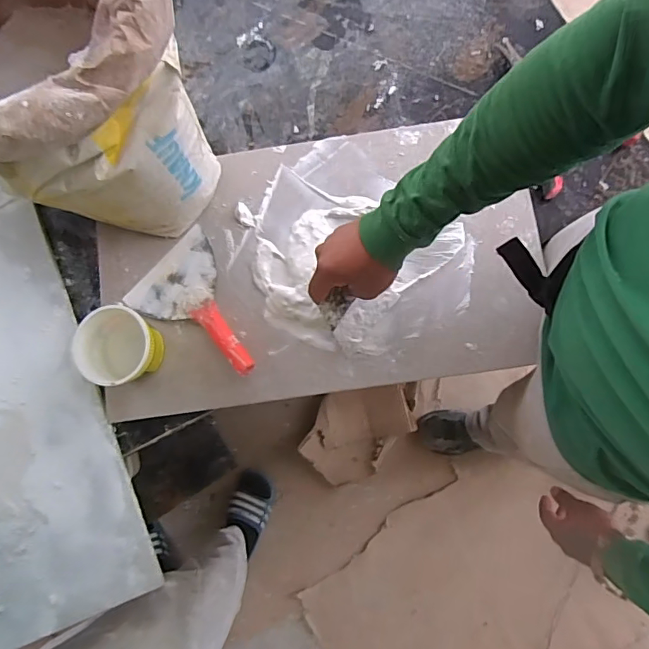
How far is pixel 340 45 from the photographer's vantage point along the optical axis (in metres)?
0.717

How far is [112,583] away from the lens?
1.974ft

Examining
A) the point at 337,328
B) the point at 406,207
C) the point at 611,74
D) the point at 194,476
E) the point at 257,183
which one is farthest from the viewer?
the point at 194,476

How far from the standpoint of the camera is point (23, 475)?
2.060 feet

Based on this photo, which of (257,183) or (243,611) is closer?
(257,183)

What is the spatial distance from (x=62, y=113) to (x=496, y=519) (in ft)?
4.430

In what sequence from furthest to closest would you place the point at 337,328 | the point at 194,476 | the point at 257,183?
the point at 194,476, the point at 257,183, the point at 337,328

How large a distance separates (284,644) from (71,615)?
88.9cm

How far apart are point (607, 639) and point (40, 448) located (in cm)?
146.3

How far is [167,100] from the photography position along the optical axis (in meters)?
0.557

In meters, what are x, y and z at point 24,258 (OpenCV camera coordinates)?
(-0.414, -0.092, 0.681)

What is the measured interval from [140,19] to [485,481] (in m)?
1.291

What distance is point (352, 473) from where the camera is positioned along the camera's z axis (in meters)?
1.382

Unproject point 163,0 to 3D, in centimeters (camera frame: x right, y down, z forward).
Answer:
(-14.5, -29.4, 44.3)

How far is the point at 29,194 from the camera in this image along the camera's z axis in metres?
0.531

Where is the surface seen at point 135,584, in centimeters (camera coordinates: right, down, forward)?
(-23.3, 32.1, 60.1)

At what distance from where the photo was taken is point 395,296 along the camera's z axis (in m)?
0.630

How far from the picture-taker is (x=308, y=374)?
0.631m

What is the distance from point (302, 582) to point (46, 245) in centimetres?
110.0

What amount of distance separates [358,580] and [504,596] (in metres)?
0.403

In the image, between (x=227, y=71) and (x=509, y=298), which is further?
(x=227, y=71)

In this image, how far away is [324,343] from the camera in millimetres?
632

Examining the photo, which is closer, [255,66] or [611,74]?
[611,74]
